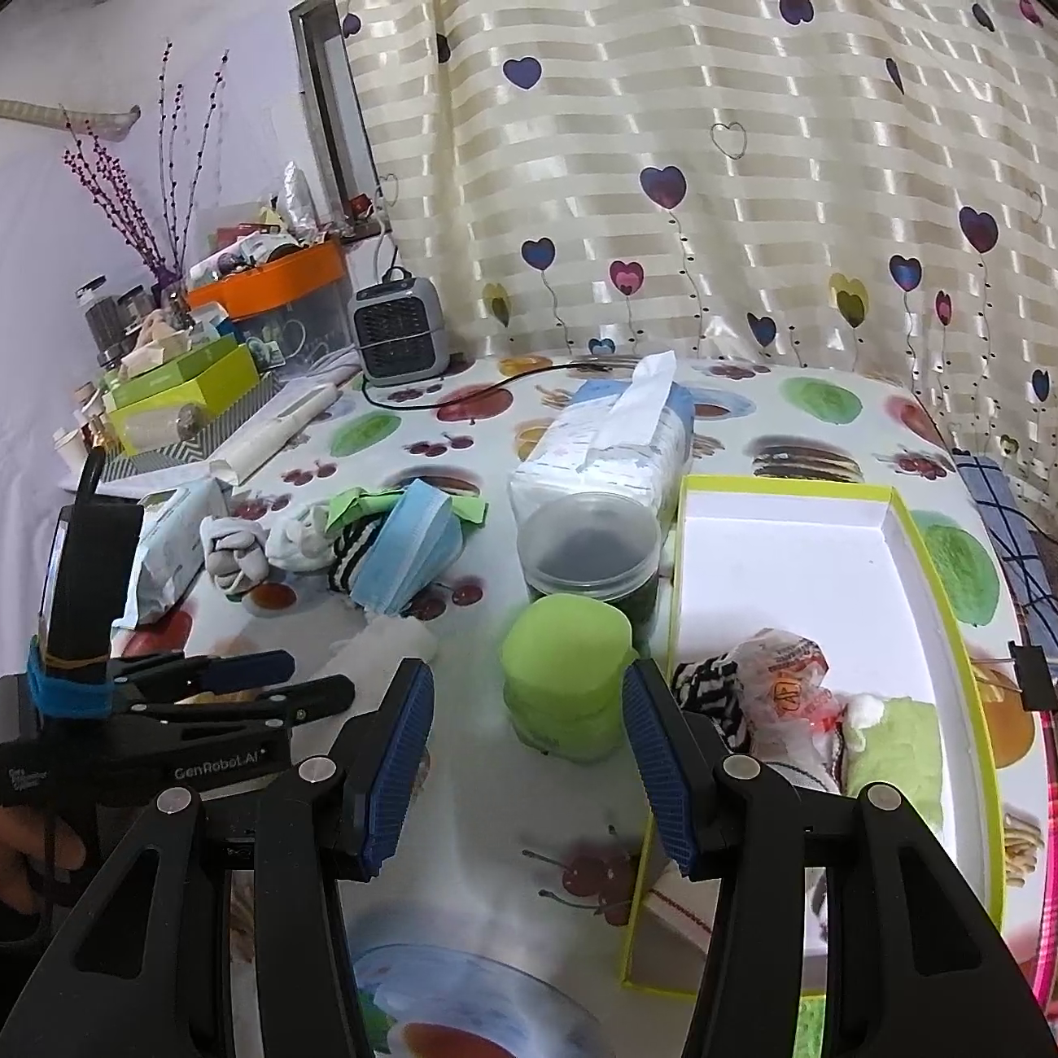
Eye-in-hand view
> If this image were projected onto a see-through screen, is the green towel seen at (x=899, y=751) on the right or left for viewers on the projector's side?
right
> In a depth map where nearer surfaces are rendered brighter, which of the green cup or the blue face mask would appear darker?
the blue face mask
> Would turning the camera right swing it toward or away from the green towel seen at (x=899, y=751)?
toward
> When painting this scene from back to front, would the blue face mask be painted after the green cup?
no
